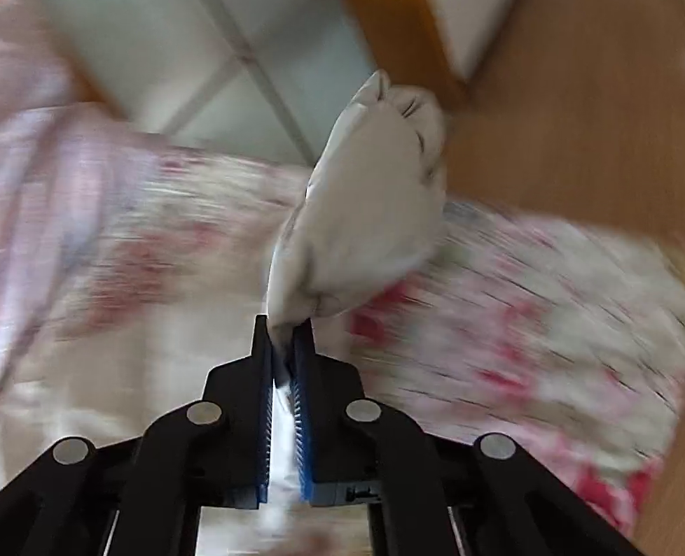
Question: What's the distance to the floral bedspread @ (527, 311) from the camera position? A rough figure will do.
Answer: 7 in.

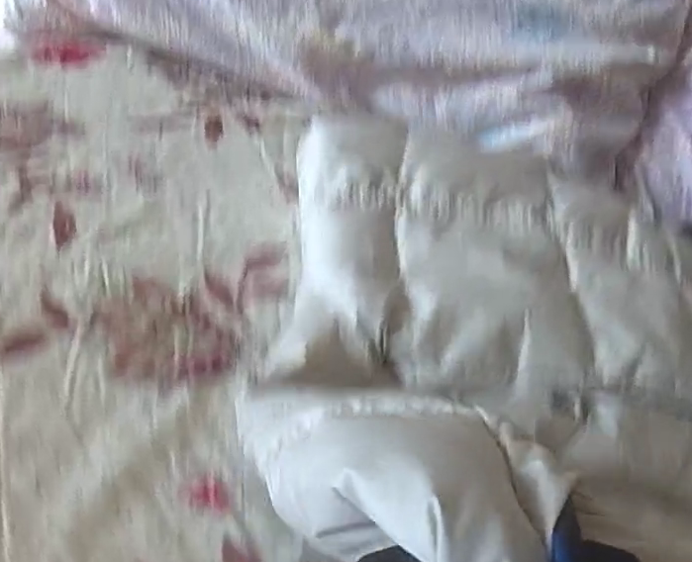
Question: What's the distance to the cream-white puffy jacket @ (603, 319) from the camera position? A rough figure will do.
Answer: 12 in.

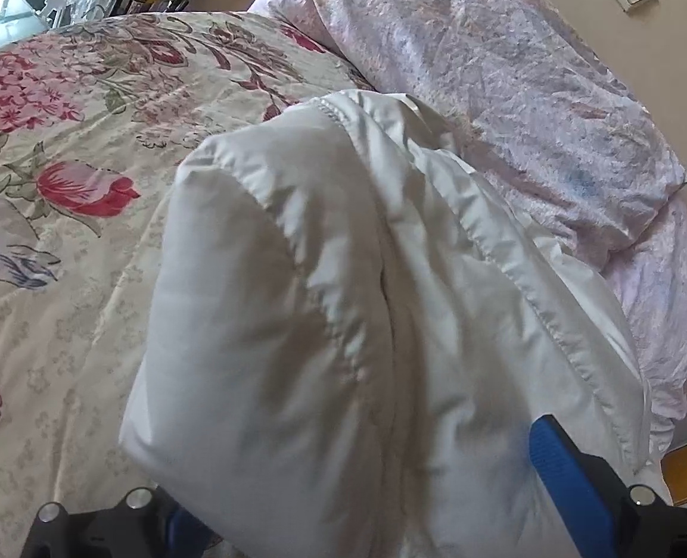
Question: What's the distance to point (291, 435) from the camera position? A rough figure will do.
Answer: 3 in.

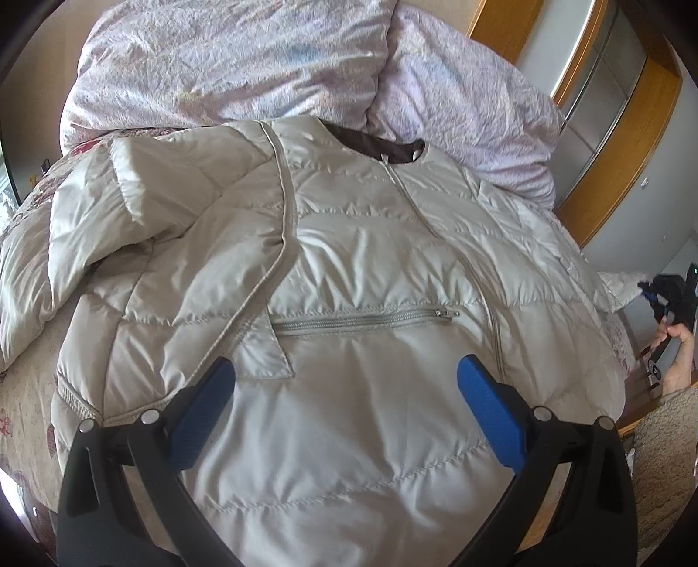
Question: What's the distance to the pale beige quilted jacket @ (349, 271) from the camera position? A rough figure will do.
Answer: 7 in.

